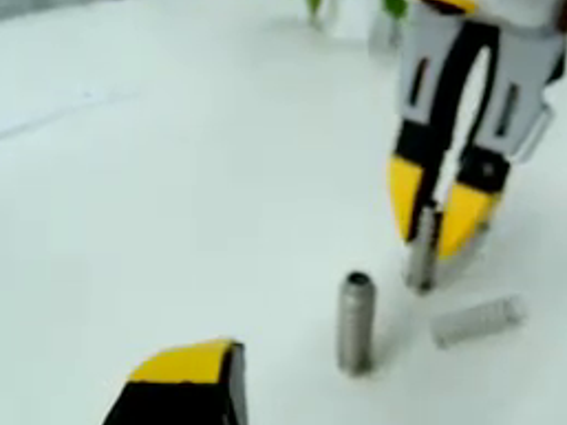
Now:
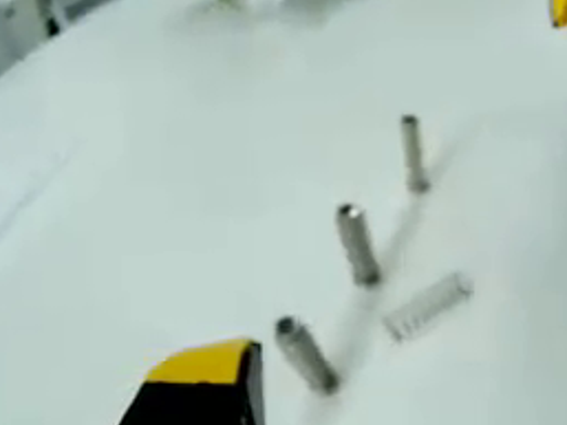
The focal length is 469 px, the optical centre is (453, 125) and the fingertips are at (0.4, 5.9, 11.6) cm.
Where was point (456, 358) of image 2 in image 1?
[500, 373]
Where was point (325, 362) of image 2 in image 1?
[370, 341]
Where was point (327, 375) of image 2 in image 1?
[364, 357]
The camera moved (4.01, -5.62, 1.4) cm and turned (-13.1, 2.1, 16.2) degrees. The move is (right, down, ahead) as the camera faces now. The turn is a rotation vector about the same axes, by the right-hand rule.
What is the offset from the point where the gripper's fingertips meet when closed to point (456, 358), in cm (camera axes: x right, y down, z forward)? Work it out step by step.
In image 1: (500, 373)
Lens distortion: significant, but it mostly cancels in the depth
Without the rotation = (500, 373) rotated by (13.1, -2.1, -16.2) degrees = (527, 231)
Disparity in y = 231 - 358 = -127 px
Pixels from centre = 231 - 125 = 106 px
Depth = (focal length * move down - pixels from centre * move ahead) / disparity = (469 * (-5.62) - 106 * 1.4) / (-127) = (-2635.78 - 148.4) / (-127) = -2784.18 / (-127) = 21.9 cm
Right of the camera ≈ 0.1 cm
Down from the camera ≈ 11.9 cm
From the fingertips = (right, down, depth) - fingertips = (0.1, 11.9, 21.9) - (0.4, 5.9, 11.6) = (-0.3, 6.0, 10.3) cm
Would the fingertips close on that exact spot? no
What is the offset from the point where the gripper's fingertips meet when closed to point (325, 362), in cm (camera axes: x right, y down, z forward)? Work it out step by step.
In image 1: (370, 341)
Lens distortion: too large to triangulate
Depth ≈ 20.3 cm
Right of the camera ≈ -6.3 cm
Down from the camera ≈ 11.6 cm
From the fingertips = (right, down, depth) - fingertips = (-6.3, 11.6, 20.3) - (0.4, 5.9, 11.6) = (-6.7, 5.7, 8.7) cm
Would the fingertips close on that exact spot? no
